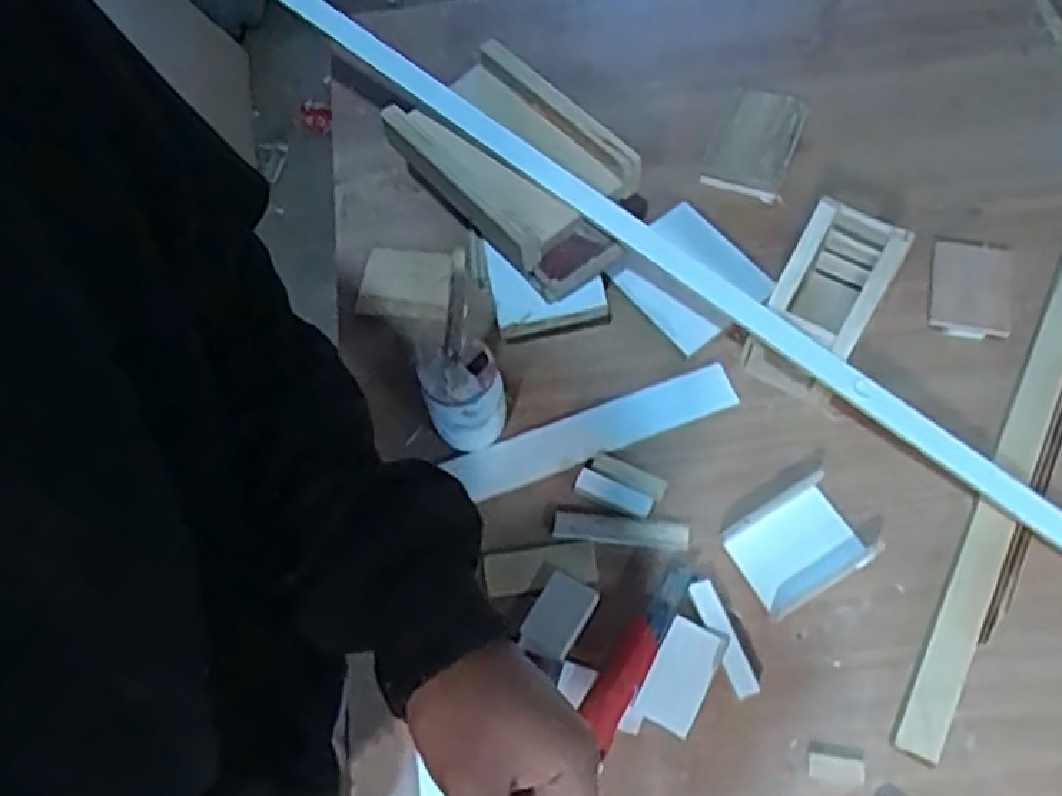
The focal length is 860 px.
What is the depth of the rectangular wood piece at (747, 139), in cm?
85.7
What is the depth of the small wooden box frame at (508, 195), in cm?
76.6
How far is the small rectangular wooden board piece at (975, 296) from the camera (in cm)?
76.5
